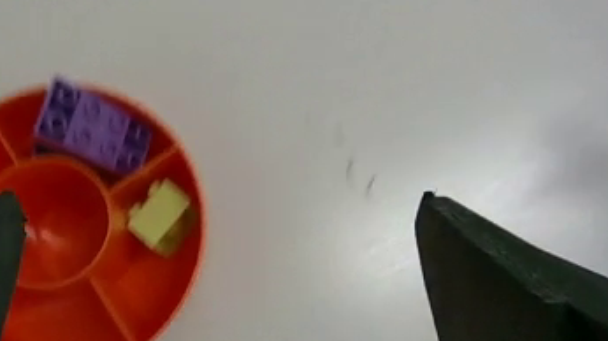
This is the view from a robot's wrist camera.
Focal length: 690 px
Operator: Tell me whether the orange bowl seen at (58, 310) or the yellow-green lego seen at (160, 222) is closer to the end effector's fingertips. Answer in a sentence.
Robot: If you compare the orange bowl seen at (58, 310) and the yellow-green lego seen at (160, 222), the one nearest the gripper jaws is the yellow-green lego.
